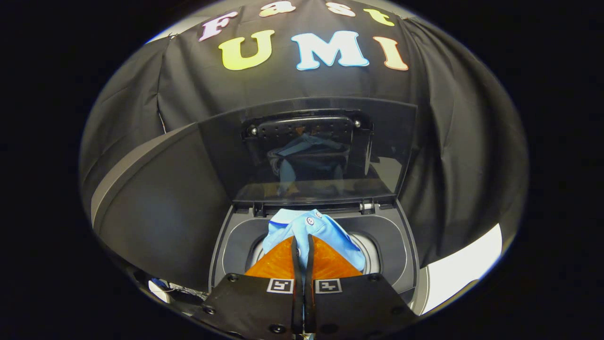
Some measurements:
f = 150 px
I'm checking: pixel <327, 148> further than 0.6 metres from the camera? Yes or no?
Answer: No.
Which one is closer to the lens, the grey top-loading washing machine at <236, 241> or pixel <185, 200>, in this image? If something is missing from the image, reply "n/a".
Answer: Pixel <185, 200>.
